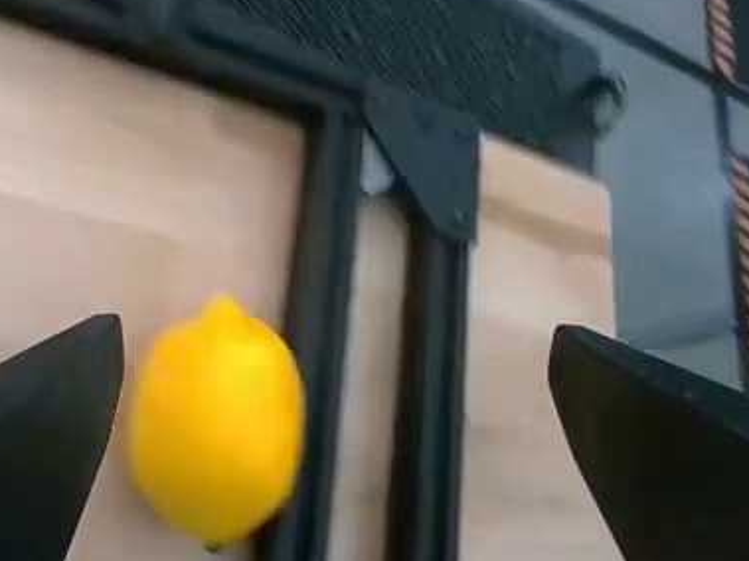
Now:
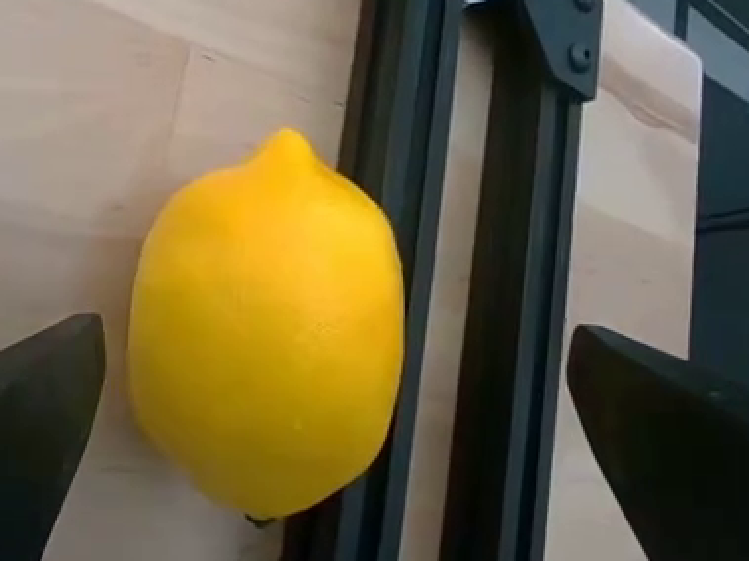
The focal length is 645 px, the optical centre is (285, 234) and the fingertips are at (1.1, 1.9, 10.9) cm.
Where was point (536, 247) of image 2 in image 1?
[434, 357]
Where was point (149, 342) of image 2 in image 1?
[139, 431]
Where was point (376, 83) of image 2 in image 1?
[300, 253]
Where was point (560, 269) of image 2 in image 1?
[455, 372]
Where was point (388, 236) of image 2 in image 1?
[289, 357]
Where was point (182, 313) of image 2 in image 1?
[157, 411]
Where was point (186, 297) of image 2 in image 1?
[159, 402]
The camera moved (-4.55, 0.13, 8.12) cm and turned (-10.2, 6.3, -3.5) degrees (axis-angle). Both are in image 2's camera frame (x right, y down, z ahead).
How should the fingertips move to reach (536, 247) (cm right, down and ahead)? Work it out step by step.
Same point in image 1: (434, 357)
Lens distortion: small
Without the rotation = (434, 357) rotated by (10.2, -6.3, 3.5) degrees = (355, 246)
Parallax in x = 355 - 536 = -181 px
Pixels from centre = 355 - 285 = 70 px
Depth = (focal length × move right - pixels from centre × move ahead) / parallax = (645 × (-4.55) - 70 × 8.12) / (-181) = (-2934.75 - 568.4) / (-181) = -3503.15 / (-181) = 19.4 cm
Right of the camera = (x - centre x) × depth / focal length = (536 - 285) × 19.4 / 645 = 7.5 cm
Down from the camera = (y - centre y) × depth / focal length = (247 - 234) × 19.4 / 645 = 0.4 cm
From the fingertips = (right, down, depth) - fingertips = (7.5, 0.4, 19.4) - (1.1, 1.9, 10.9) = (6.4, -1.5, 8.5) cm
If I closed now, would that point be between the fingertips? no
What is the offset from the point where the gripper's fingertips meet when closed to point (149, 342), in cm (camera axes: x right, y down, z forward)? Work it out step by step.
Same point in image 1: (139, 431)
Lens distortion: small
Without the rotation = (139, 431) rotated by (10.2, -6.3, 3.5) degrees = (61, 304)
Parallax in x = 61 - 149 = -88 px
Pixels from centre = 61 - 285 = -224 px
Depth = (focal length × move right - pixels from centre × move ahead) / parallax = (645 × (-4.55) - (-224) × 8.12) / (-88) = (-2934.75 - (-1818.88)) / (-88) = -1115.87 / (-88) = 12.7 cm
Right of the camera = (x - centre x) × depth / focal length = (149 - 285) × 12.7 / 645 = -2.7 cm
Down from the camera = (y - centre y) × depth / focal length = (342 - 234) × 12.7 / 645 = 2.1 cm
From the fingertips = (right, down, depth) - fingertips = (-2.7, 2.1, 12.7) - (1.1, 1.9, 10.9) = (-3.8, 0.2, 1.8) cm
If I closed now, would that point be between the fingertips? maybe
